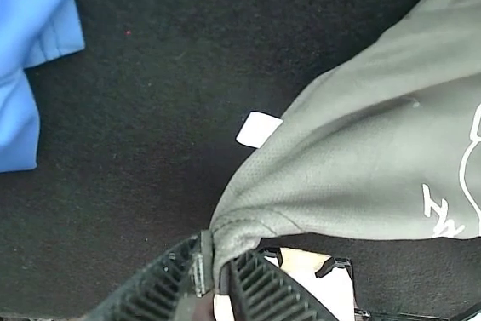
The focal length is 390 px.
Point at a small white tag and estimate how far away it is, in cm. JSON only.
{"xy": [260, 126], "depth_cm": 21.8}
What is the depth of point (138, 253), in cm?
26.1
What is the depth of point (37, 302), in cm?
27.8
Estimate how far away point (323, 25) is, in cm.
19.8
